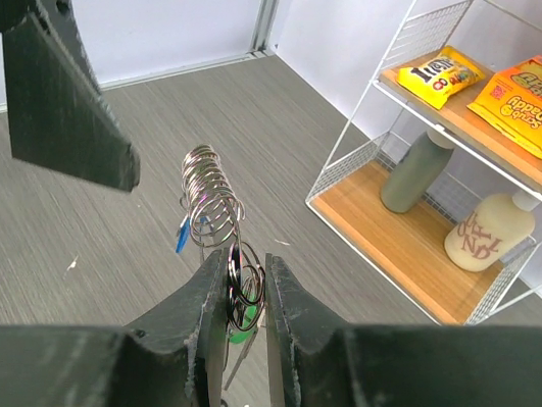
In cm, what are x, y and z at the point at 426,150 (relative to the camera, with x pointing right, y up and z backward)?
(22.9, 7.8, -60.2)

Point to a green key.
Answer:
(249,315)

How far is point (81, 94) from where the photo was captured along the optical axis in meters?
0.14

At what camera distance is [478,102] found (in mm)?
481

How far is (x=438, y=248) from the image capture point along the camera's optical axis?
658mm

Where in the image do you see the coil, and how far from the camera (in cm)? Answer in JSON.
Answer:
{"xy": [210, 196], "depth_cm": 16.3}

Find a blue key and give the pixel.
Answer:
(183, 235)

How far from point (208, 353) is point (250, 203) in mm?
565

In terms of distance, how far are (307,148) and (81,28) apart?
454 mm

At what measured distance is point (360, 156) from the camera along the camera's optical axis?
76.1 centimetres

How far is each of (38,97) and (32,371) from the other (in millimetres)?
153

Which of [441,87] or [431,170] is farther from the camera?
[431,170]

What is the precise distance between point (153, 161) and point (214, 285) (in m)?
0.57

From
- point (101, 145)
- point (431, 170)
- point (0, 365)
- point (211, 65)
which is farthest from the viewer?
point (211, 65)

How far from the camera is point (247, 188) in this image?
654mm

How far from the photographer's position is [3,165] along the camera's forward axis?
1.839 ft

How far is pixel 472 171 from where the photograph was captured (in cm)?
65.8

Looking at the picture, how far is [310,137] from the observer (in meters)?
0.78

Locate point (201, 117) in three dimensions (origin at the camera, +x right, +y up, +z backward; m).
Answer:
(-0.128, 0.157, -0.736)

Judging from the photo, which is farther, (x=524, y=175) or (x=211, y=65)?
(x=211, y=65)
